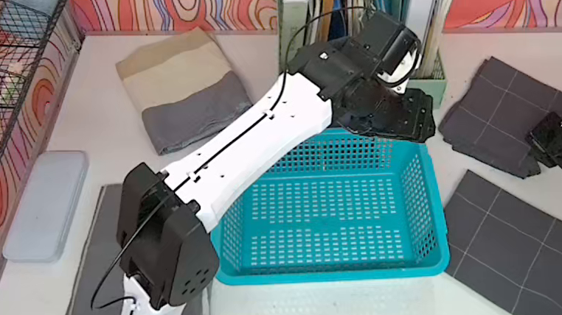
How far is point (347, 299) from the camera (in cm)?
86.1
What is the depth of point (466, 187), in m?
0.967
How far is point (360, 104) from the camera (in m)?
0.605
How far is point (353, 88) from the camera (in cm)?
57.5
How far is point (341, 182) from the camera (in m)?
0.987
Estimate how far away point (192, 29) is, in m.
1.208
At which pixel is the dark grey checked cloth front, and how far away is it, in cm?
(531, 265), 88.4 cm
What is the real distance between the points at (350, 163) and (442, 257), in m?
0.247
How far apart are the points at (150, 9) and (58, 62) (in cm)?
24.0
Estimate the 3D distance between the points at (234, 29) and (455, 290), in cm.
72.4
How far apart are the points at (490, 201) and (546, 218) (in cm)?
9.4
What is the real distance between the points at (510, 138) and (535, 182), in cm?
9.6
